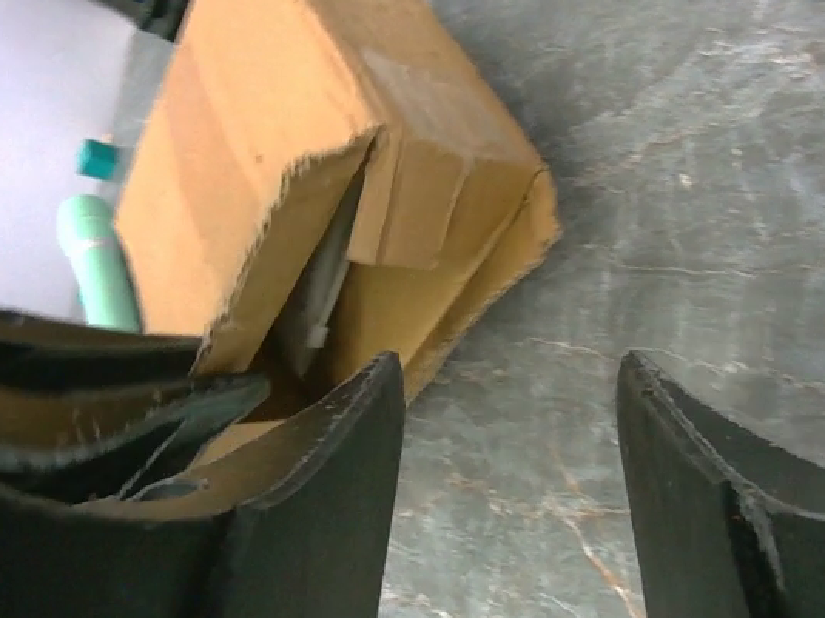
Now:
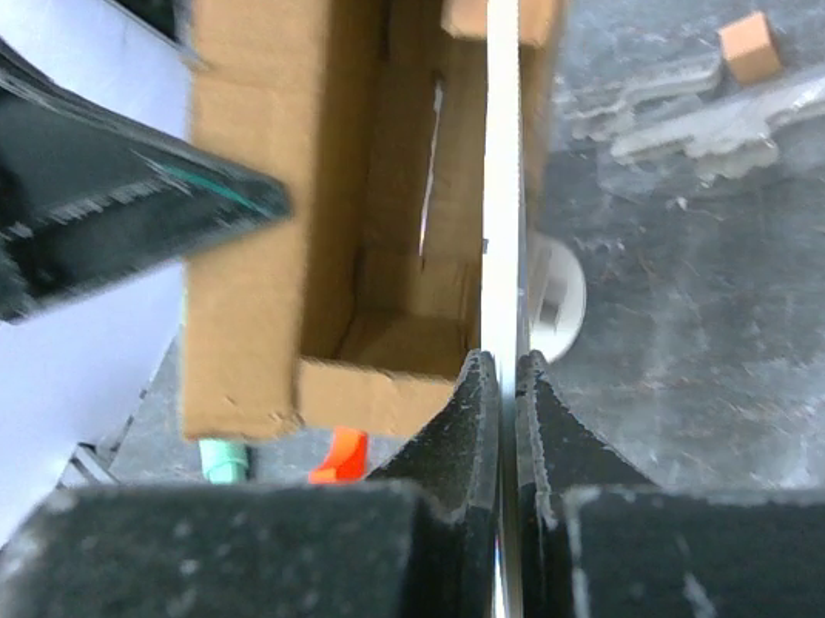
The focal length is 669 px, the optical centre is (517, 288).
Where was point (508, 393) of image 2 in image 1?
moved
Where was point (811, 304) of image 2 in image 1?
[630, 42]
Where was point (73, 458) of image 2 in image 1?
hidden
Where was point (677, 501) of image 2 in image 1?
on the gripper
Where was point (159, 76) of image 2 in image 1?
out of view
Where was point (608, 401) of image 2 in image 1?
hidden
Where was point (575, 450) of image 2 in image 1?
on the gripper
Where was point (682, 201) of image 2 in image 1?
out of view
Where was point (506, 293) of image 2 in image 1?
moved
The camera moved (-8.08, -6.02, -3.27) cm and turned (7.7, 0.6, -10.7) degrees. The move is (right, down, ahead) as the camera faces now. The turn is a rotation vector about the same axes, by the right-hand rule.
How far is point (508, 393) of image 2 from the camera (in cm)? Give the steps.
Same point in image 1: it moved, so can't triangulate
Estimated depth ≈ 11.5 cm
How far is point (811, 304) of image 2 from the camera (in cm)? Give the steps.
Same point in image 1: (630, 42)
Lens distortion: small
Corrected for the turn = (630, 42) rotated by (-7.7, -0.6, 10.7) degrees = (653, 163)
Disparity in x = 653 - 811 = -158 px
Pixels from centre = 653 - 517 = 136 px
Depth = (focal length * move right - pixels from centre * move ahead) / disparity = (669 * (-8.08) - 136 * (-3.27)) / (-158) = (-5405.52 - (-444.72)) / (-158) = -4960.8 / (-158) = 31.4 cm
